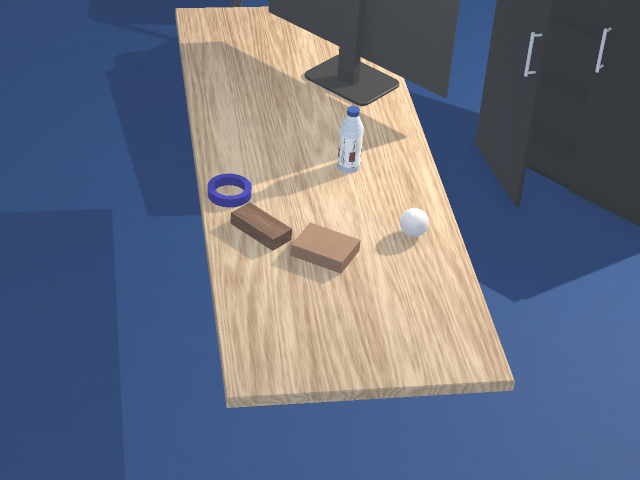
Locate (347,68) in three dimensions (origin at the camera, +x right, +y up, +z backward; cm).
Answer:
(7.3, 45.7, -372.6)

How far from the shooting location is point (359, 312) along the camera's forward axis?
9.907ft

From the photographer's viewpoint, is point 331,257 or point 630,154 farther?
point 630,154

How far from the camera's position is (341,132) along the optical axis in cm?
338.0

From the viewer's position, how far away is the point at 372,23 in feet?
11.905

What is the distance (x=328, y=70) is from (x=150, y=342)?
0.932 m

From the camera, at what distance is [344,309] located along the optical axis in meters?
3.025

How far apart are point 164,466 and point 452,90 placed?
7.013ft

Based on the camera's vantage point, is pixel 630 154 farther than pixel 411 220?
Yes

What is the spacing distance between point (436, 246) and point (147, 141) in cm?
184.5

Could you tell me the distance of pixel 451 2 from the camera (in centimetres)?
341.8

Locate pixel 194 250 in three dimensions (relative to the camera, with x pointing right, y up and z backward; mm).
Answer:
(-390, -33, -4351)

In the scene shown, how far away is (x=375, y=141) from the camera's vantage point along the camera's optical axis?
355.2cm

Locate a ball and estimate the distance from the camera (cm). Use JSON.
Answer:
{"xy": [414, 222], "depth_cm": 319.9}

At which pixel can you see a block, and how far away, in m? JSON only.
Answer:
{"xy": [261, 226], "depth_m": 3.187}

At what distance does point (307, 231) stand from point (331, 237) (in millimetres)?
58

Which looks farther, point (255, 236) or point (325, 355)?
point (255, 236)

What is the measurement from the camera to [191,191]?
180.98 inches

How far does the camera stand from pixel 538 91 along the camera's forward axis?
435.7 cm
